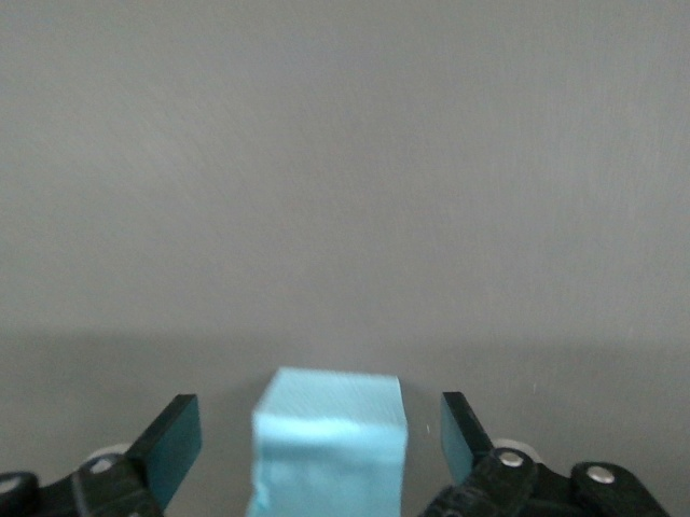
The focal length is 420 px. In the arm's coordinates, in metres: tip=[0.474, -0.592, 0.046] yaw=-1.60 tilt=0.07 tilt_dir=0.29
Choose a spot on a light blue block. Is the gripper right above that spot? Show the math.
Light blue block: pixel (329, 428)
Where the gripper would land: (324, 411)
Gap right in the image ≈ 0.003 m
Gap up in the image ≈ -0.005 m
Image right, in the arm's axes = (cos(yaw), sin(yaw)) = (cos(-1.60), sin(-1.60)) = (-0.029, -1.000)
Image up, in the arm's axes = (-sin(yaw), cos(yaw)) = (1.000, -0.029)
Move = gap right × image right + gap up × image up = 0.003 × (-0.029, -1.000) + (-0.005) × (1.000, -0.029) = (-0.005, -0.003) m
Goal = tip + move = (0.474, -0.592) + (-0.005, -0.003) = (0.469, -0.595) m
Length of the move = √((-0.005)² + (-0.003)²) = 0.006 m
Lined up (within 0.02 m)? 0.006 < 0.02, so yes
